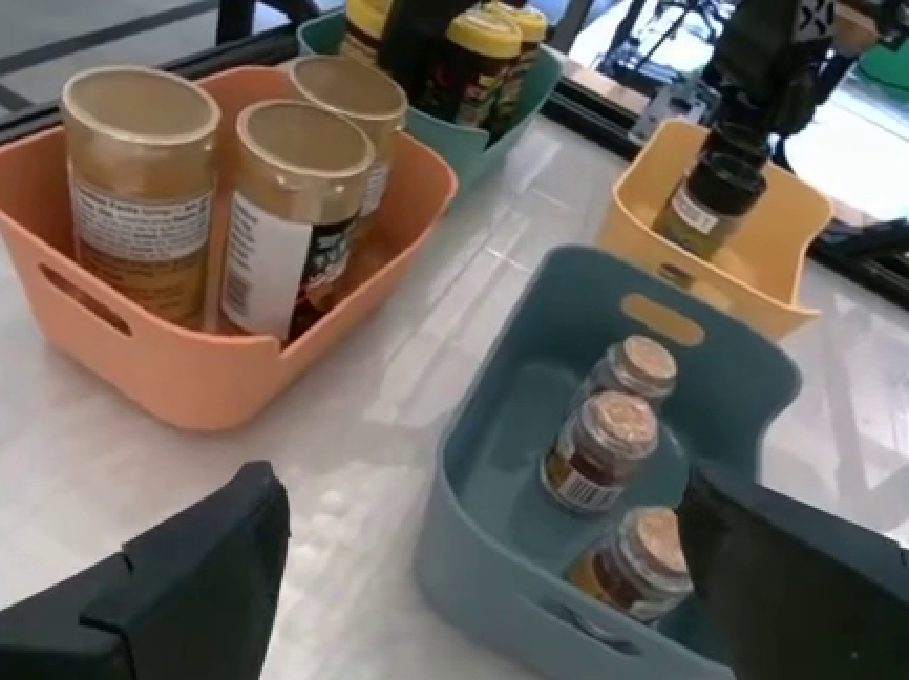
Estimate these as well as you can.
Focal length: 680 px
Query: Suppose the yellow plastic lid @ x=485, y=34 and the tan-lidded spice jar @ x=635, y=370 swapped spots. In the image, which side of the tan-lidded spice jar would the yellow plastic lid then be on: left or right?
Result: right
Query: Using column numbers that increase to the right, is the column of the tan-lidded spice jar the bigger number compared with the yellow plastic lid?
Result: yes
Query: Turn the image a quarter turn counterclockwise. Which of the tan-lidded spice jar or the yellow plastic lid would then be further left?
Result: the yellow plastic lid
